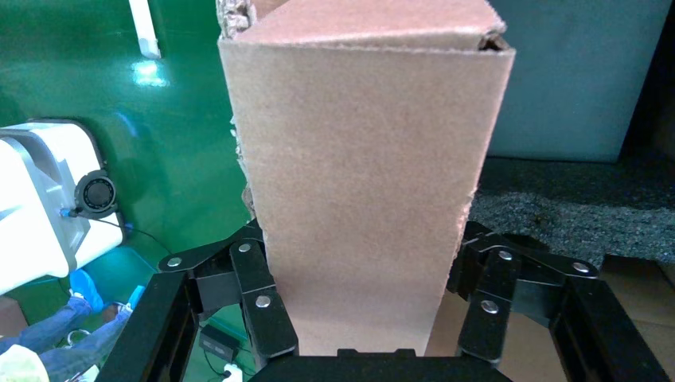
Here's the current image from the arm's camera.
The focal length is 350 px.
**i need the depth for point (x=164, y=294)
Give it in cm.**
9.9 centimeters.

